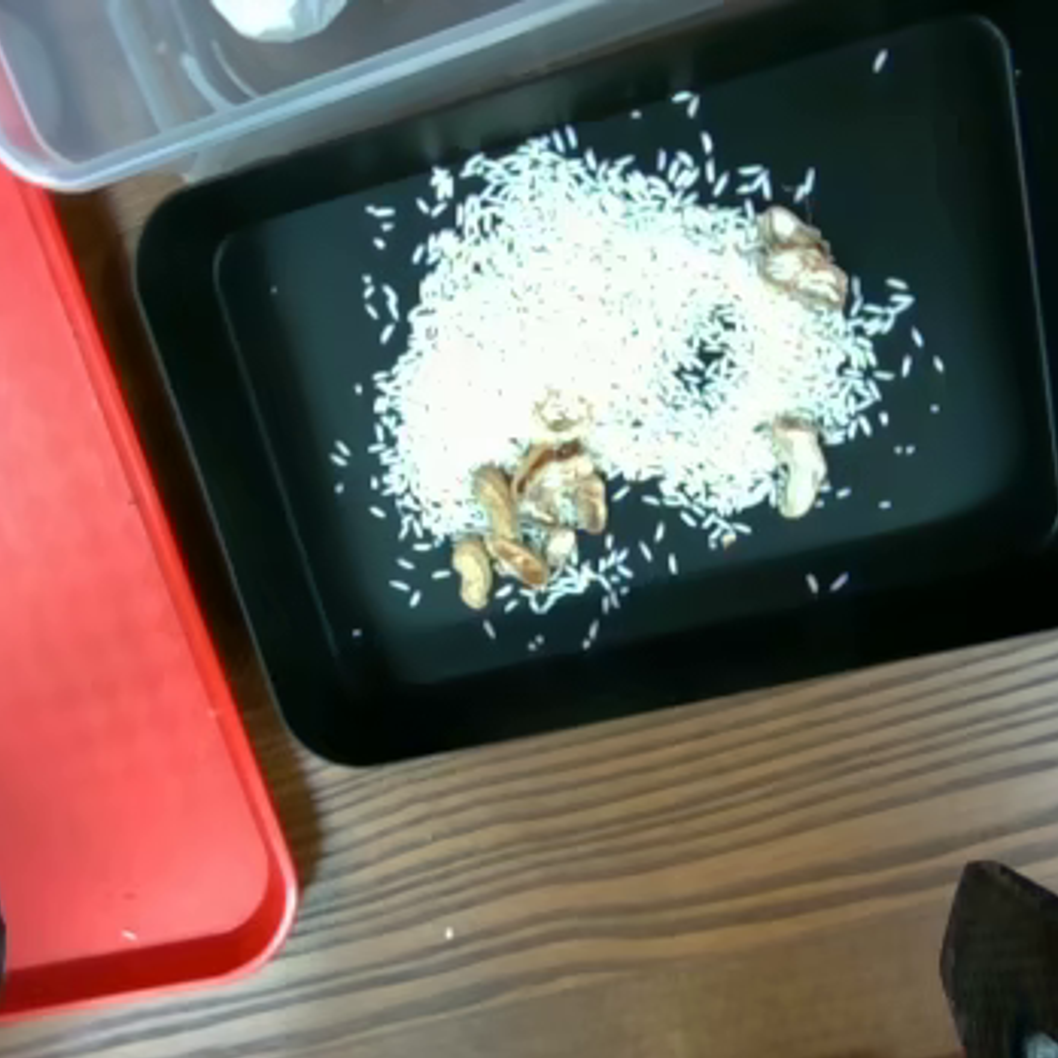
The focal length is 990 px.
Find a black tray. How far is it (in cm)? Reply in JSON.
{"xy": [962, 141], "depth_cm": 28.7}
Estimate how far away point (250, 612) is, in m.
0.317
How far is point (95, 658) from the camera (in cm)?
36.4
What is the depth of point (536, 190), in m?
0.302
